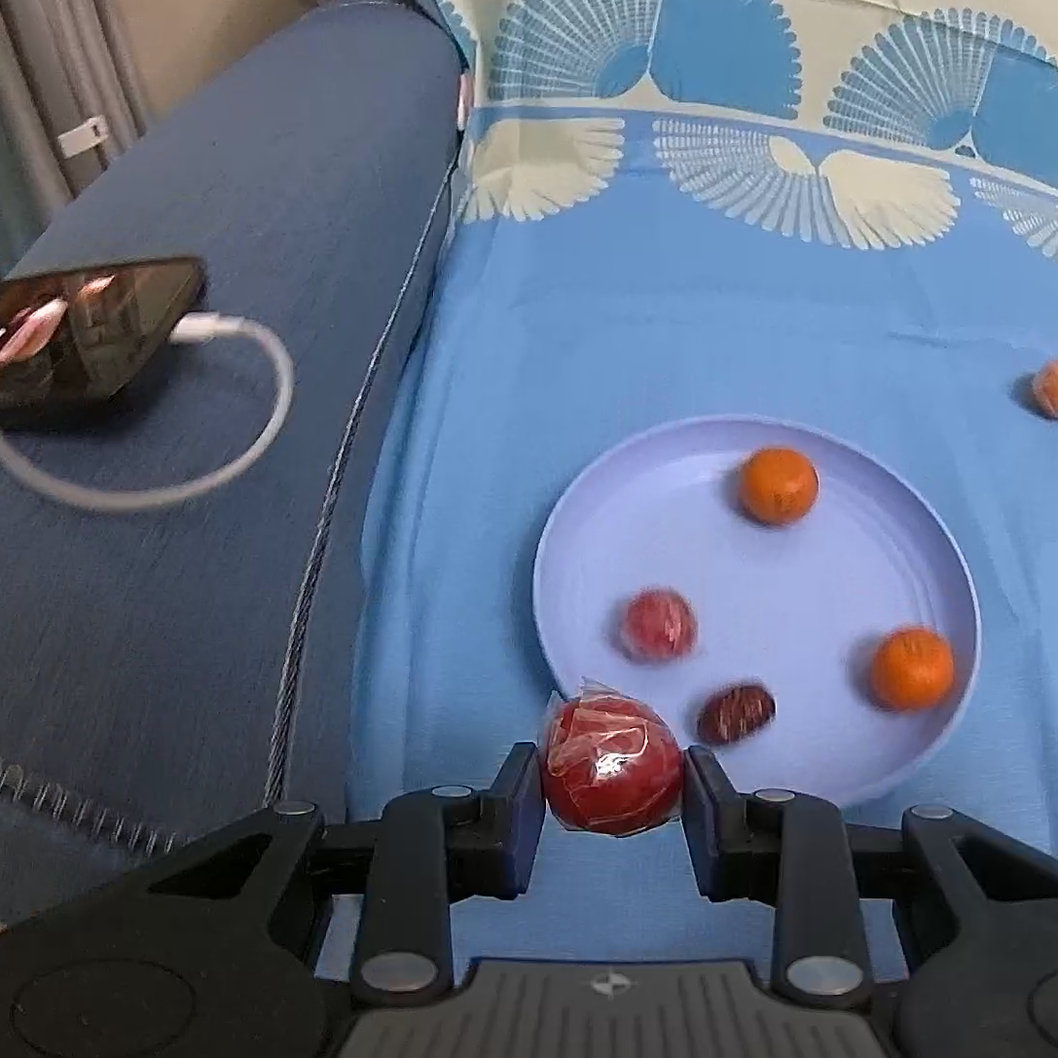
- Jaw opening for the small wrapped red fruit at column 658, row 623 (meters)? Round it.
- My estimate is 0.03 m.
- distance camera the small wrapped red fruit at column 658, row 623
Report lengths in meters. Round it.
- The camera is 0.29 m from the small wrapped red fruit at column 658, row 623.
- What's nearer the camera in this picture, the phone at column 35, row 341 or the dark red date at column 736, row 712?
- The phone, I think.
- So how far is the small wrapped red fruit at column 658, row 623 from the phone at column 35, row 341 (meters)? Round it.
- Around 0.26 m.
